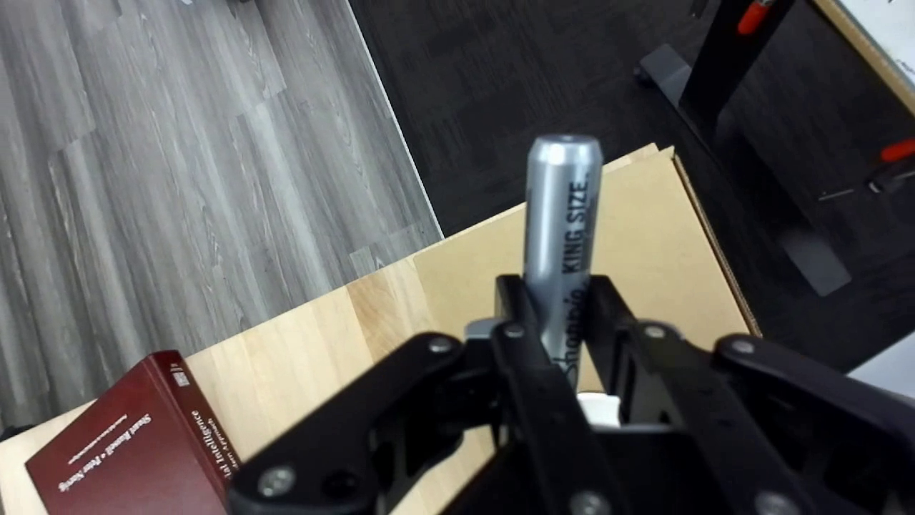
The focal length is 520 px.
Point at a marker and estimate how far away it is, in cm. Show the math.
Pixel: (563, 156)
Edge pixels: (524, 255), (591, 262)
Size in the image = sqrt((591 - 524)**2 + (262 - 255)**2) = 67 px
Actual size ~ 2.0 cm
Depth = focal length * actual size / size in the image = 520 * 2.0 / 67 = 15.5 cm
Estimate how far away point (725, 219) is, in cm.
123.1
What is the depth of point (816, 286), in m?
1.13
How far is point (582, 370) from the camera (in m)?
0.38
